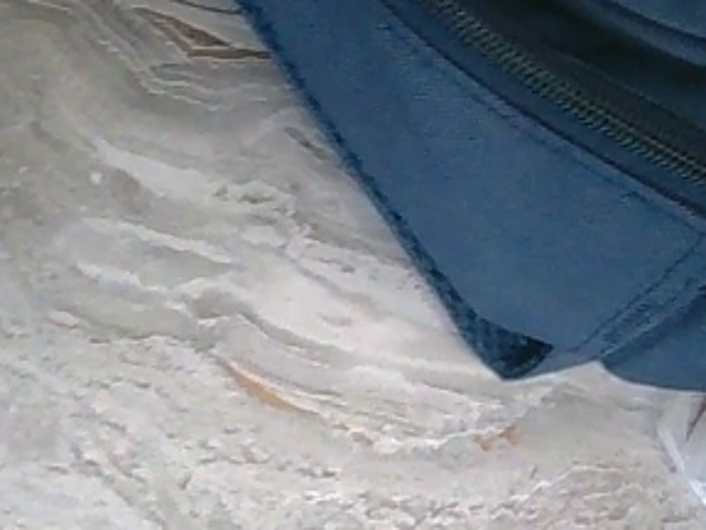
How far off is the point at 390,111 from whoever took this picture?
0.184 meters
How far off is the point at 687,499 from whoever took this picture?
0.256 meters
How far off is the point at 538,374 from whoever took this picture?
0.231 meters
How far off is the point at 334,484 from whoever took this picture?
0.223 meters
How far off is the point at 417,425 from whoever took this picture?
0.231 meters
